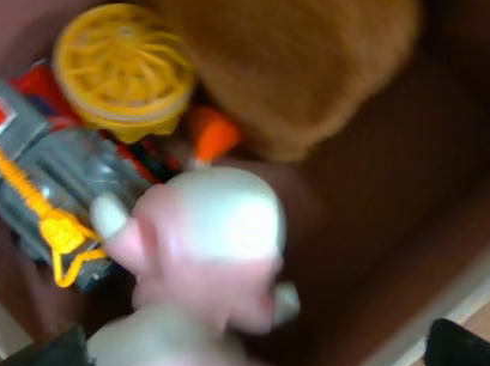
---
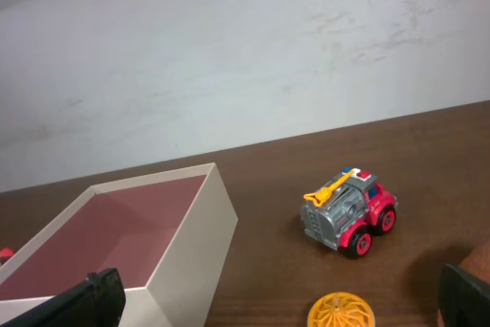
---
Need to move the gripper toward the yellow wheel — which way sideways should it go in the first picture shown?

left

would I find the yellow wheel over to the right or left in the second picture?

right

